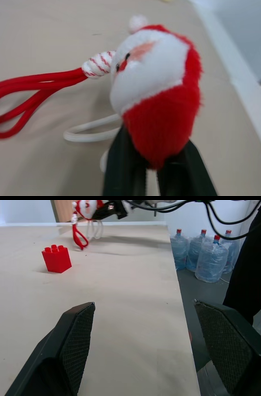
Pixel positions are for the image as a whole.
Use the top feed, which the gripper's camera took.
Question: Has the red-and-white Santa toy @ (154, 75) got more than 2.5 centimeters of space between it and the camera?
Answer: Yes.

Question: Has the spot at (113, 92) got more than 10 centimeters of space between it and the camera?
Answer: No.

Question: Has the spot at (91, 129) got more than 7 centimeters of space between it and the camera?
Answer: Yes.

Question: Has the spot at (94, 72) got more than 6 centimeters of space between it and the camera?
Answer: Yes.

